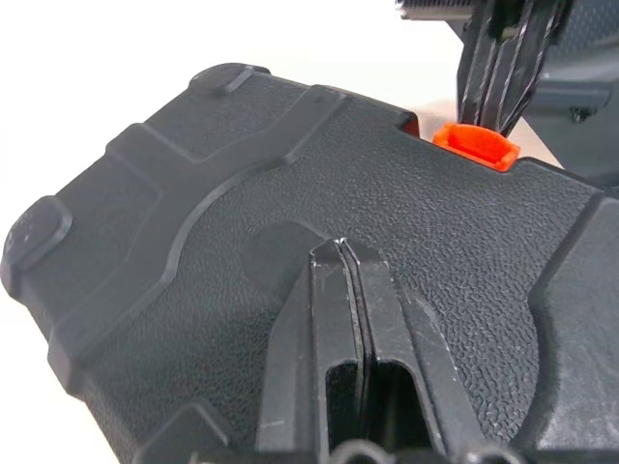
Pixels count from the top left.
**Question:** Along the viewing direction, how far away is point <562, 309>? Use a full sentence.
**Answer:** The z-distance from the camera to point <562, 309> is 9.9 centimetres.

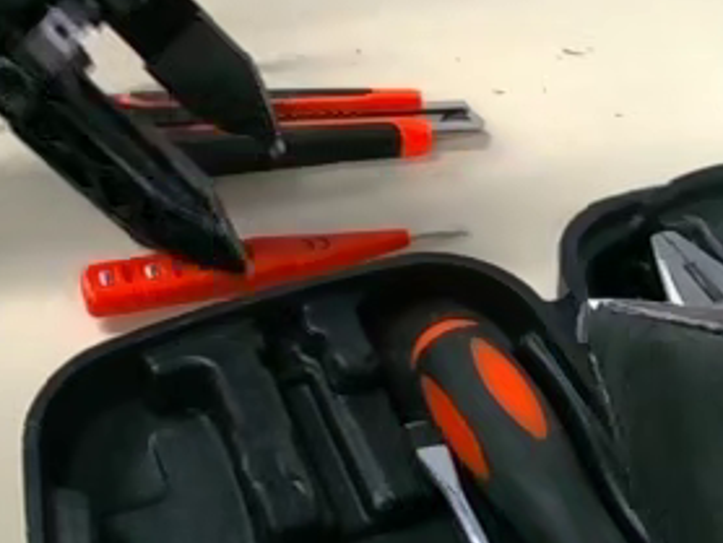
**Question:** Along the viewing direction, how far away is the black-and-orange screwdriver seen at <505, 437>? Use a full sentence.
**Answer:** The z-distance from the camera to the black-and-orange screwdriver seen at <505, 437> is 24.5 centimetres.

